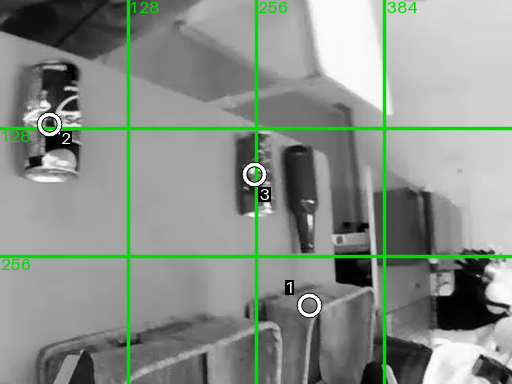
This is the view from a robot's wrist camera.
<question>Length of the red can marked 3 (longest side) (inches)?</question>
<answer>At full length, the red can marked 3 measures close to 4.9 in.</answer>
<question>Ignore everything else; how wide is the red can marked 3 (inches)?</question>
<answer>The real-world width of the red can marked 3 is close to 2.2 in.</answer>
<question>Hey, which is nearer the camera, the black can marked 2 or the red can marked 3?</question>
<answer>Looking at the black can marked 2 and the red can marked 3, what sits nearer the lens is the black can.</answer>
